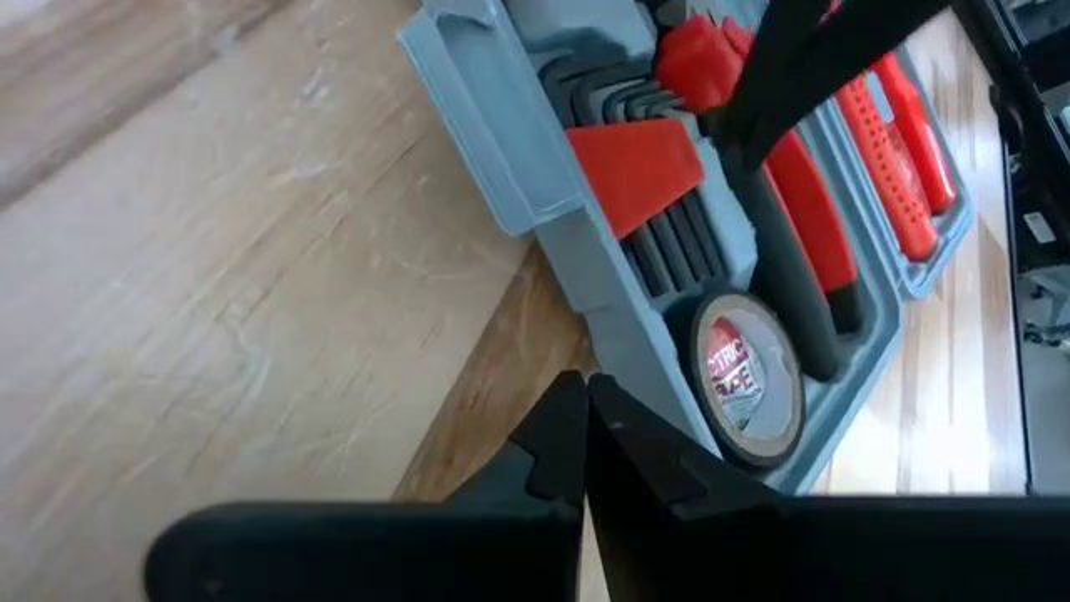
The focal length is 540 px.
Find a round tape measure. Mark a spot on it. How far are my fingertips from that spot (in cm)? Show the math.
Where the fingertips would meet: pixel (589, 401), depth ≈ 11.0 cm
Round tape measure: pixel (748, 377), depth ≈ 13.6 cm
Forward = object depth − fingertip depth = 13.6 − 11.0 = 2.6 cm
Right of the fingertips ≈ 4.2 cm
Down from the fingertips ≈ -0.1 cm
Total distance = √(forward² + right² + down²) = √(2.6² + 4.2² + (-0.1)²) = 4.9 cm
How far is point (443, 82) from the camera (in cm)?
9.5
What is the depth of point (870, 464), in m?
0.199
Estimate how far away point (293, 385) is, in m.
0.091
